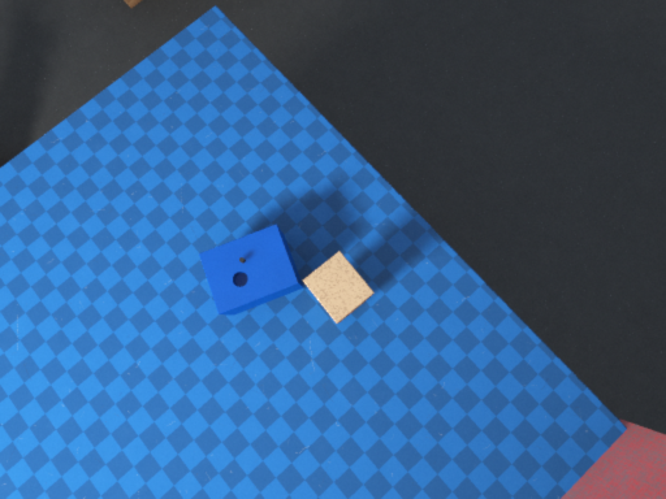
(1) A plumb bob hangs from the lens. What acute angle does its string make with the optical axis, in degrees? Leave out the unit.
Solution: 11
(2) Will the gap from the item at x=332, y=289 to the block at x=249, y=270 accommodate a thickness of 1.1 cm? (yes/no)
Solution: Yes.
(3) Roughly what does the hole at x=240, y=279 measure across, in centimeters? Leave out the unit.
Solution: 2.1
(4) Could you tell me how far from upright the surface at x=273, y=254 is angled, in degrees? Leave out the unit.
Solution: 90
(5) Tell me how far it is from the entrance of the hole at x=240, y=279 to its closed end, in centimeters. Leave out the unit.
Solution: 1.5
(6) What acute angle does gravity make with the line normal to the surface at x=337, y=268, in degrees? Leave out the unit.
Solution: 0
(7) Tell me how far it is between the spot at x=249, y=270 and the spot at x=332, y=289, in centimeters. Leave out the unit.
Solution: 16.8
